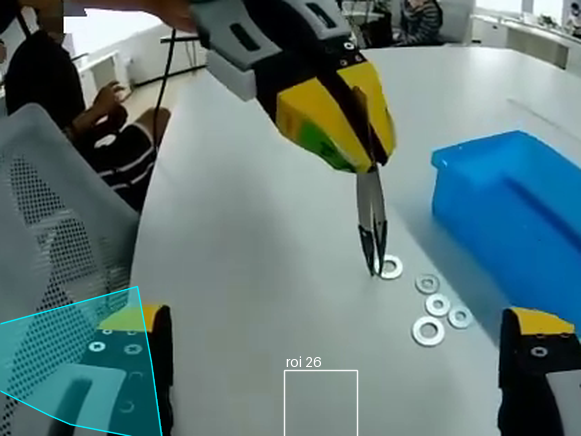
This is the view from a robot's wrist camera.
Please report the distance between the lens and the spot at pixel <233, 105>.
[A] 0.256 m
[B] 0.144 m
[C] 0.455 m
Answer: C
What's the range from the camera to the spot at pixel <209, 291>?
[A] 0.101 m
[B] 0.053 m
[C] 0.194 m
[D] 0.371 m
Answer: C
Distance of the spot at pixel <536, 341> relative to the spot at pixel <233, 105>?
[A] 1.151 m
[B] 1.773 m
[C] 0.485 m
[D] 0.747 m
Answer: C
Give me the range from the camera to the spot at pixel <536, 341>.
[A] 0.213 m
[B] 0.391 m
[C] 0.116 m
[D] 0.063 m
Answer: D
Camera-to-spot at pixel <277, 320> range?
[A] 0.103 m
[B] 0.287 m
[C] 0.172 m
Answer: C
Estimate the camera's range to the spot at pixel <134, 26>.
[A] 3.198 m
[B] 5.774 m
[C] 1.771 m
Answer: A
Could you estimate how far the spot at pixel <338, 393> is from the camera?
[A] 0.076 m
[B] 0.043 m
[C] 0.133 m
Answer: C
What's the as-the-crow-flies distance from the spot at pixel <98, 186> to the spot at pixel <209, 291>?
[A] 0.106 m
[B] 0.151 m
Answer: B
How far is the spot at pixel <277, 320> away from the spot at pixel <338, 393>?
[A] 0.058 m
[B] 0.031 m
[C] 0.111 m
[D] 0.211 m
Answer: A
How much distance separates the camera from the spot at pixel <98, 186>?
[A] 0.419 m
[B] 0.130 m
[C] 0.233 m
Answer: C
